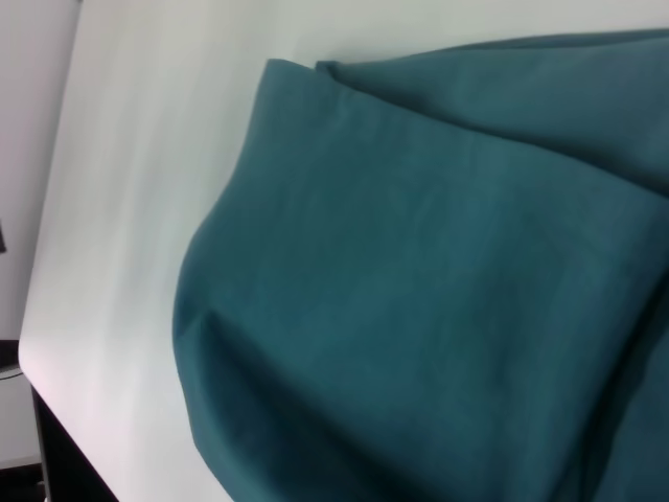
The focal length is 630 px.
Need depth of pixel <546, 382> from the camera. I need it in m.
0.225
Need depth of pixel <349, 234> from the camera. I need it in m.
0.321
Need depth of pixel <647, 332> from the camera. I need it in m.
0.207
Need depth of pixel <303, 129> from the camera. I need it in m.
0.358
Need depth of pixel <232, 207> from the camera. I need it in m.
0.398
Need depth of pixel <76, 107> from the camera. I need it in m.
0.675
